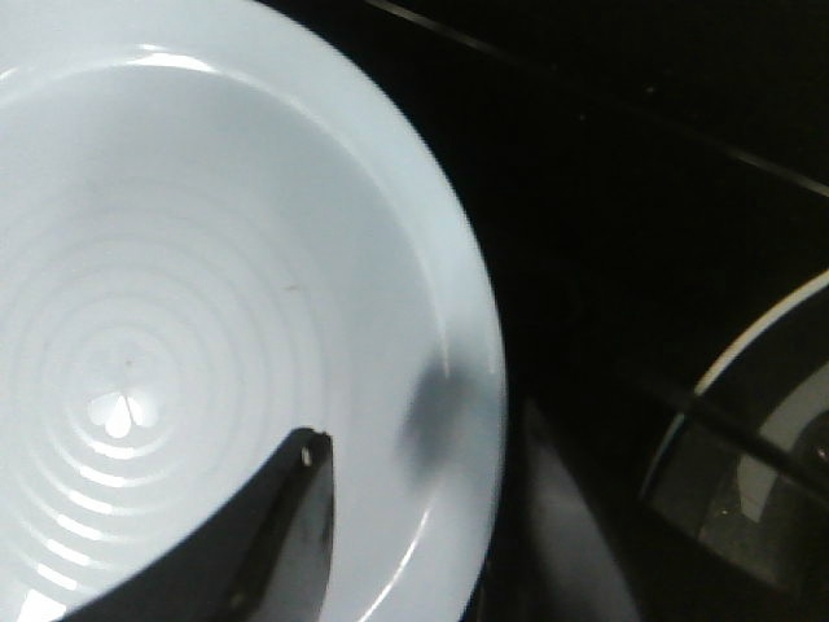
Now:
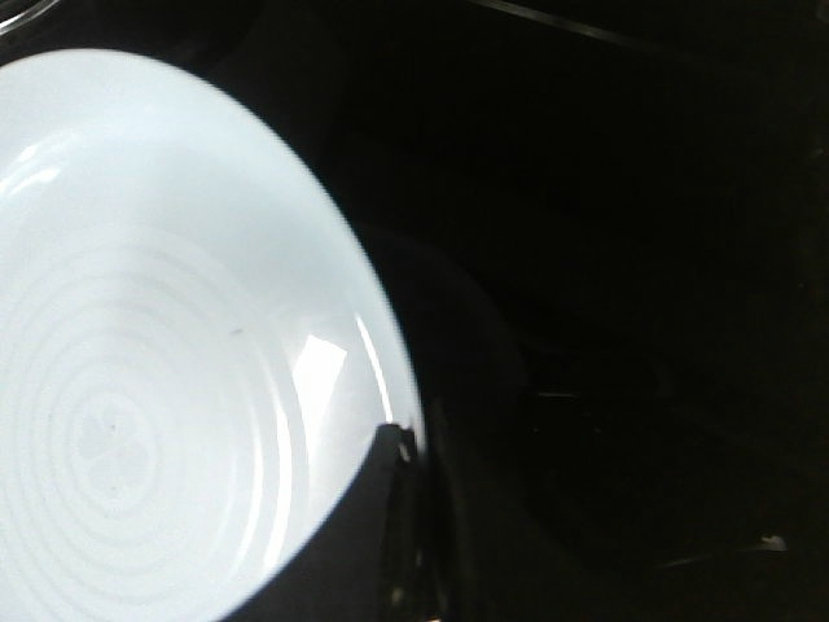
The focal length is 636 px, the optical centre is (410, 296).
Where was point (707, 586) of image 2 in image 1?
out of view
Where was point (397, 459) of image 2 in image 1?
on the gripper
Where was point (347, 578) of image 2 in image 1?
on the gripper
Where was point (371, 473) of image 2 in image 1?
on the gripper
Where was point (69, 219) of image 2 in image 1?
out of view
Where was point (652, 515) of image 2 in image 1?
out of view
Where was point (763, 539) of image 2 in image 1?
out of view
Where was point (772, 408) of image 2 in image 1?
out of view
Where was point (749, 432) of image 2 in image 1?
out of view
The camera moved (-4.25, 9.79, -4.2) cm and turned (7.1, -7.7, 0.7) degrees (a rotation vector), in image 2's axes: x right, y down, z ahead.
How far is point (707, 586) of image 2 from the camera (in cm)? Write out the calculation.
Match in image 1: out of view, so can't triangulate
Estimated depth ≈ 16.4 cm
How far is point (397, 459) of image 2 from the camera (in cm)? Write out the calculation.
Match in image 1: it moves with the camera, so can't triangulate
Estimated depth ≈ 9.7 cm
